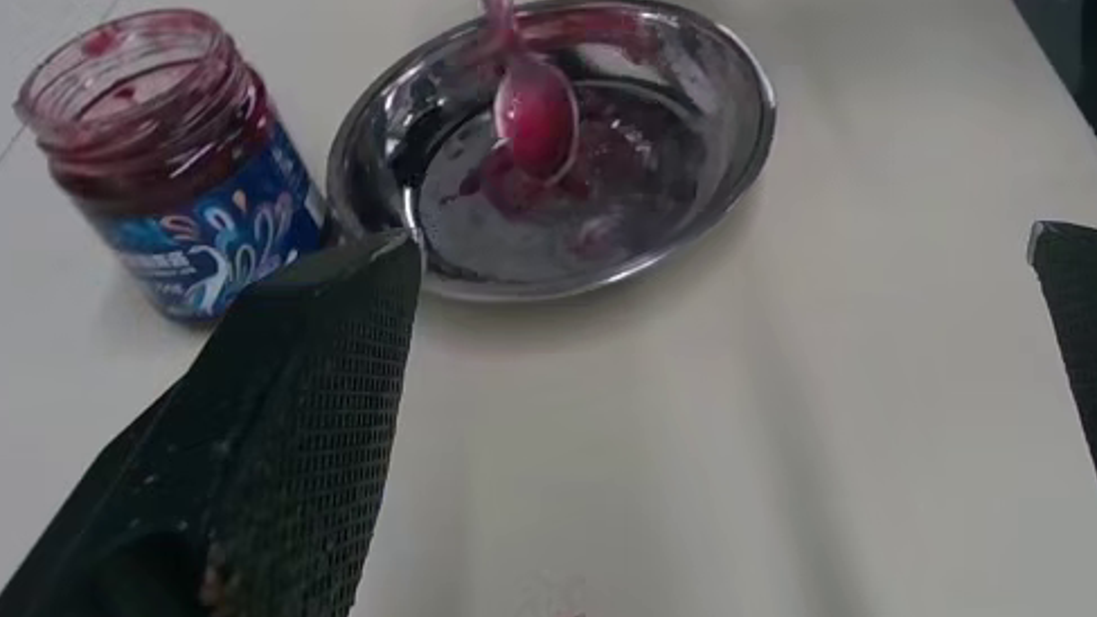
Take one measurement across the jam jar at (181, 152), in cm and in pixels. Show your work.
True size ≈ 5.5 cm
Opposite edges: (86, 218), (266, 94)
Size in the image = √((266 − 86)² + (218 − 94)²) = 219 px
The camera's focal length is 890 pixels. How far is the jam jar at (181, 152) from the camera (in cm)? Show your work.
Depth = focal length × true size ÷ size in the image = 890 × 5.5 ÷ 219 = 22.4 cm
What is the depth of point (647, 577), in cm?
19.8
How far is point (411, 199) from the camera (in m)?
0.289
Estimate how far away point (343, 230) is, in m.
0.265
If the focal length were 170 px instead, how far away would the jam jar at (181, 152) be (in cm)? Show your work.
Depth = focal length × true size ÷ size in the image = 170 × 5.5 ÷ 219 = 4.3 cm
